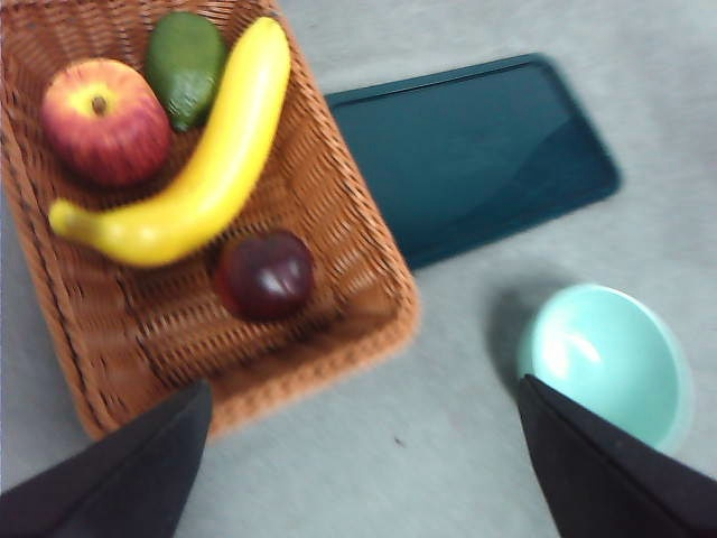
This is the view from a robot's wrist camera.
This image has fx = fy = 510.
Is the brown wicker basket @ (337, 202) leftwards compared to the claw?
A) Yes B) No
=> A
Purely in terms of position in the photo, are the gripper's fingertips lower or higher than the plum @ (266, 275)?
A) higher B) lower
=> B
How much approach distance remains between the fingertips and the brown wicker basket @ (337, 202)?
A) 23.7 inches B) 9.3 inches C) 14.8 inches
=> B
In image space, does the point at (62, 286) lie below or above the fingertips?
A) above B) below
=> A
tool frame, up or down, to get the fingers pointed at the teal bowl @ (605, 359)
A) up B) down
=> B
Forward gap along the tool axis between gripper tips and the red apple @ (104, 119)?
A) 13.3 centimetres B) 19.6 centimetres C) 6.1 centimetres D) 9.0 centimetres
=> B
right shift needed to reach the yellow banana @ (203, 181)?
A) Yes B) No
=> B
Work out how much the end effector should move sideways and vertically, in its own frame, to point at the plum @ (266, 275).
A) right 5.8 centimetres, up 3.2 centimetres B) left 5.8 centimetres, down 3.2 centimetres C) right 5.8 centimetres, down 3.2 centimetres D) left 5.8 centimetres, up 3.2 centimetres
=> B
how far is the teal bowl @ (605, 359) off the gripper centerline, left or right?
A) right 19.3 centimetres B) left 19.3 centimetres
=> A
